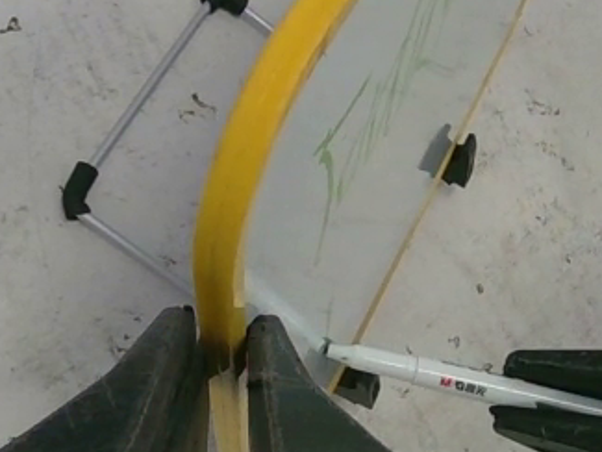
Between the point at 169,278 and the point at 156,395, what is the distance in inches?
10.66

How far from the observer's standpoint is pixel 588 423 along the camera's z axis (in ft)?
0.821

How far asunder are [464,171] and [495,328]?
0.299 feet

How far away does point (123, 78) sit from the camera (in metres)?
0.384

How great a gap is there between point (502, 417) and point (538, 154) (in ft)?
0.940

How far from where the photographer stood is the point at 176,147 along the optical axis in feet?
1.274

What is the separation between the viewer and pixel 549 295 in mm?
486

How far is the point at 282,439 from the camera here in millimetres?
86

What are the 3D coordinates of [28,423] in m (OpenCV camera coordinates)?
(-0.111, 0.080, 0.318)

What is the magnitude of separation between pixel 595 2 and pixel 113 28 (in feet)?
1.221

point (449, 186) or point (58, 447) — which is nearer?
point (58, 447)

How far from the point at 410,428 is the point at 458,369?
15.2 centimetres

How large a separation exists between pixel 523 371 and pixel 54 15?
0.863 feet

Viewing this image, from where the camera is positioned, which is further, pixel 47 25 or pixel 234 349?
pixel 47 25

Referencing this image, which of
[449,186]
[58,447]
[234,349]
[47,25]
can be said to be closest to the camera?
[58,447]

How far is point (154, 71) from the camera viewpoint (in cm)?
39.3

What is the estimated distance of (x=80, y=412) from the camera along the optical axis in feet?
0.308

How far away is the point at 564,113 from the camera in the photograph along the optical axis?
54.1 centimetres

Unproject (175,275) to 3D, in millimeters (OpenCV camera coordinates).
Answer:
(-59, 23, 369)

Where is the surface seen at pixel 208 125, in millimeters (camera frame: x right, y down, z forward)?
(-47, -50, 401)

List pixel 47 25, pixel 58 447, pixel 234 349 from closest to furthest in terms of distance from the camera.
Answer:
pixel 58 447
pixel 234 349
pixel 47 25

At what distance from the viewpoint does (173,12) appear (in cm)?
40.9
